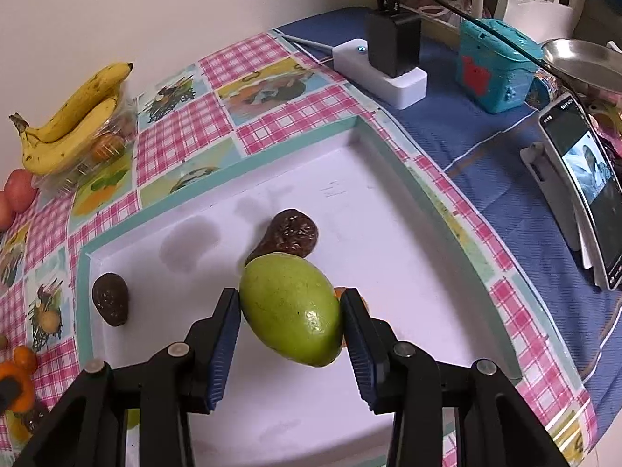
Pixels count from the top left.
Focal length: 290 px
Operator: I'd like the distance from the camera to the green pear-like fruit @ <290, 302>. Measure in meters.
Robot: Approximately 0.097 m.
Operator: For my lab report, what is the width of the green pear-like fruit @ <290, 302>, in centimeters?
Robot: Close to 3.4 cm.
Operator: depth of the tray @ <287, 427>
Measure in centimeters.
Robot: Estimated at 14.8 cm.
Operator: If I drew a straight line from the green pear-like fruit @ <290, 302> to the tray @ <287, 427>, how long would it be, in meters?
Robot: Roughly 0.114 m.
